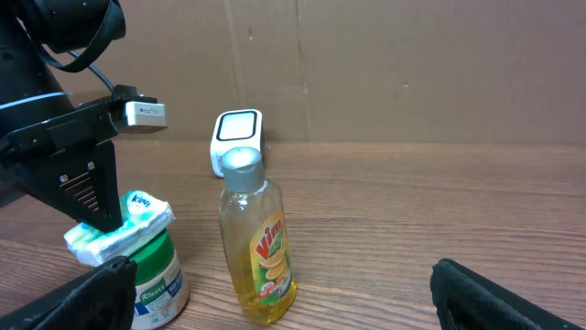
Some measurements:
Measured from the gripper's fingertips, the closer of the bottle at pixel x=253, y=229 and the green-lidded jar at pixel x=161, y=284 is the bottle.
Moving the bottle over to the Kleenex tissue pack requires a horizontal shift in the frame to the left.
